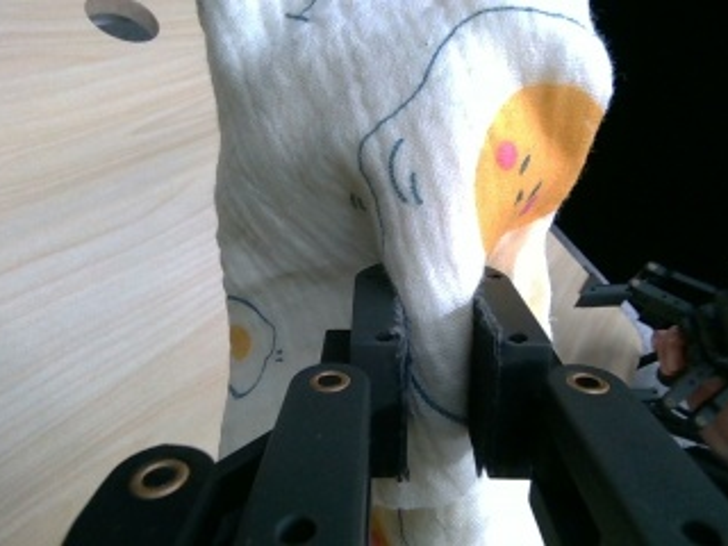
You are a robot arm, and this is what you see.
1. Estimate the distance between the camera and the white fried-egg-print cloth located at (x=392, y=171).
Approximately 8.8 cm.
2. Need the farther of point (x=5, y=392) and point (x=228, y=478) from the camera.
Point (x=5, y=392).
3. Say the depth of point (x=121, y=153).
Approximately 32.3 cm.
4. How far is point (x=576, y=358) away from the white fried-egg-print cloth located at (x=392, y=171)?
Approximately 42.2 cm.
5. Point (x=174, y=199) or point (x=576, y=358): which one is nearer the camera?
Point (x=174, y=199).
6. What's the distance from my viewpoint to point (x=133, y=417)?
Approximately 25.7 cm.
